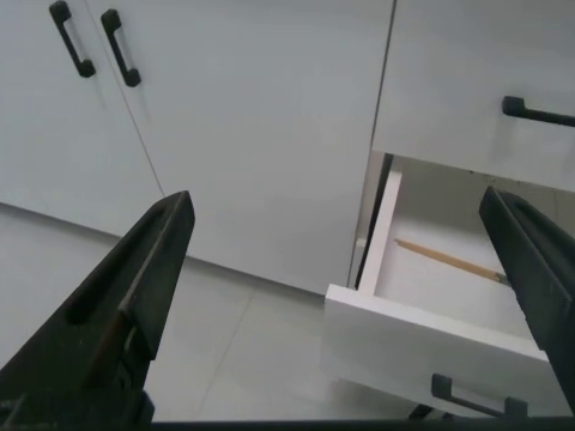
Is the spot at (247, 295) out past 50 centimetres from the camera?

Yes.

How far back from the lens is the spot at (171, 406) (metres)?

About 0.819 metres.

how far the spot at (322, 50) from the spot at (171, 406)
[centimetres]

About 74.9 centimetres.

